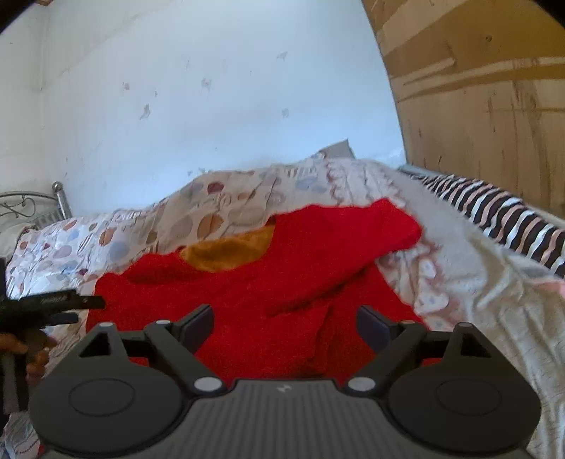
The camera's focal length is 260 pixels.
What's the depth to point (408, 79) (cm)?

About 95.5 cm from the camera.

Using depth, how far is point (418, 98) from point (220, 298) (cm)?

Looks like 119.4 cm.

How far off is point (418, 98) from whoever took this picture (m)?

Depth: 0.945 m.

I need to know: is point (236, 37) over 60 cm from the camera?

yes

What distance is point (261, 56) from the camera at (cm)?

The depth is 113.8 cm.

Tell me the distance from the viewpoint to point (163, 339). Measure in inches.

Estimated at 3.0 in.

